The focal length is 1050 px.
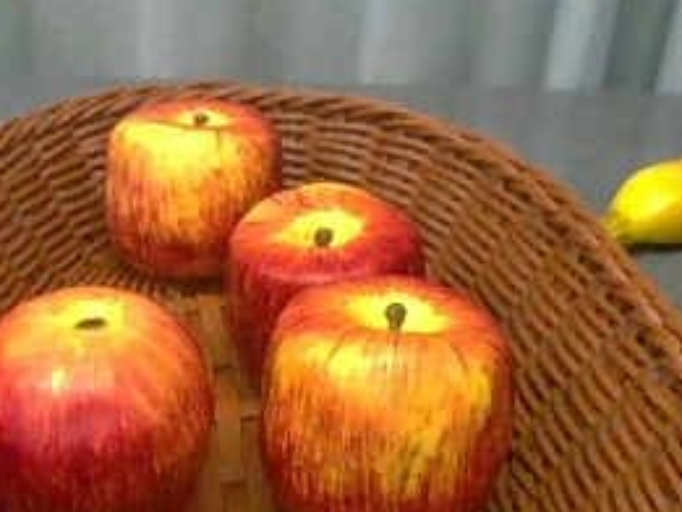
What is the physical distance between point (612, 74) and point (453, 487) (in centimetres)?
51.8

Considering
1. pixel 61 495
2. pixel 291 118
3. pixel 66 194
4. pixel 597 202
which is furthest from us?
pixel 597 202

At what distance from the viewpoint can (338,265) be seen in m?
0.329

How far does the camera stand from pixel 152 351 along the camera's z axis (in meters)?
0.261

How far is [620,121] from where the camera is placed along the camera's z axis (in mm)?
669

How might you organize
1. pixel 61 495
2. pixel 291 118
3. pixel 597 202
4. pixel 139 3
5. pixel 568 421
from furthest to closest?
1. pixel 139 3
2. pixel 597 202
3. pixel 291 118
4. pixel 568 421
5. pixel 61 495

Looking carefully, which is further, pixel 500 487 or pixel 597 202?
pixel 597 202

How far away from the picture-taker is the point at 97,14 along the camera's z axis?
67.6 centimetres

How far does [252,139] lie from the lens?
39.6 cm

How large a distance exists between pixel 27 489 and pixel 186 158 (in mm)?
164

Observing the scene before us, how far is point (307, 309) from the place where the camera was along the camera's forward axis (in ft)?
0.941

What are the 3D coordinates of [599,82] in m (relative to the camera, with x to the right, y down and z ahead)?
(0.168, -0.114, 0.726)

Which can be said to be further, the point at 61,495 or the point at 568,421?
the point at 568,421

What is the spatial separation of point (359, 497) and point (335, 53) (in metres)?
0.481

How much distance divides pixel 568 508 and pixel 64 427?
14.2cm

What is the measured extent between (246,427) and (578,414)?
10.3 centimetres

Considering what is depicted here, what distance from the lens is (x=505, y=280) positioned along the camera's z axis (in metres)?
0.386

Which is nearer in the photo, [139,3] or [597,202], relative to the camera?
[597,202]

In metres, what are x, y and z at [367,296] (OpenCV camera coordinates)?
(0.006, 0.011, 0.292)

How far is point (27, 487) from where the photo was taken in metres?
0.247

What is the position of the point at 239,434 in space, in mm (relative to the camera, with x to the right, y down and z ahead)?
(-33, 58, 339)

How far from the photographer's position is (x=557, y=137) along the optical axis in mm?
639

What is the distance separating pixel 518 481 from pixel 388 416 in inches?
3.04
